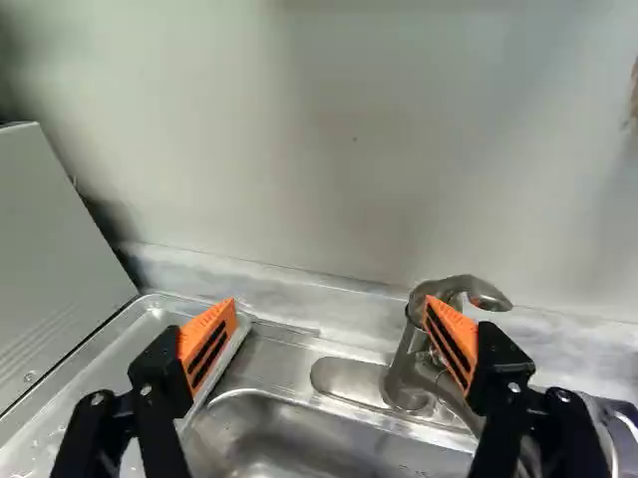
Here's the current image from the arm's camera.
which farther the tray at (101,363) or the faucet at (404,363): tray
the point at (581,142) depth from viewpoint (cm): 20.9
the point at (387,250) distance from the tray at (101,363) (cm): 46.7
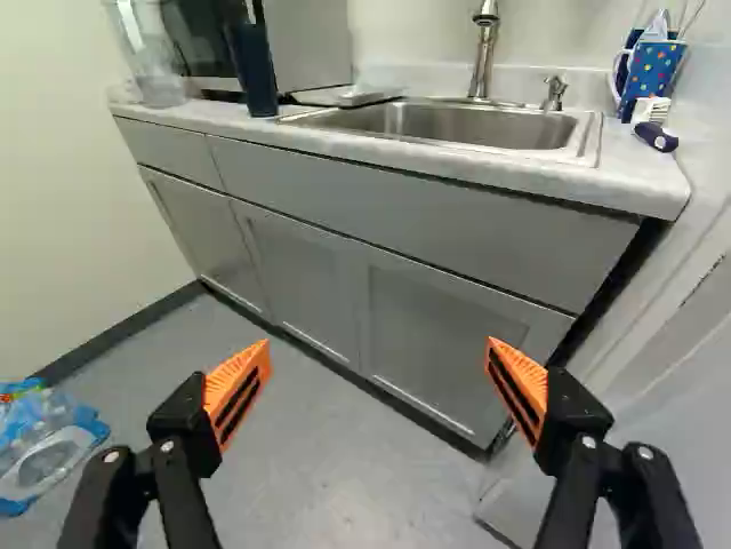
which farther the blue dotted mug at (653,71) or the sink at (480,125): sink
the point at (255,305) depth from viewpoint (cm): 113.5
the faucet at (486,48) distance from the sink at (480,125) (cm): 16.9
